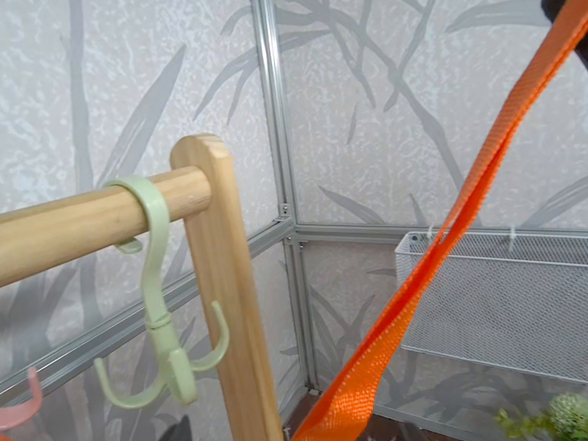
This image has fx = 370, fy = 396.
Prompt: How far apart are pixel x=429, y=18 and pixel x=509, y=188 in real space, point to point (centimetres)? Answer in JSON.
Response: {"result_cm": 29.0}

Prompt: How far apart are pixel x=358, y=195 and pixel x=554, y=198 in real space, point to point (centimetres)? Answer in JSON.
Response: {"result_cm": 32.6}

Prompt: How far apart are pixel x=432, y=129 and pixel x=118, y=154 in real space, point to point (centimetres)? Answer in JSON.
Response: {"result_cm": 50.6}

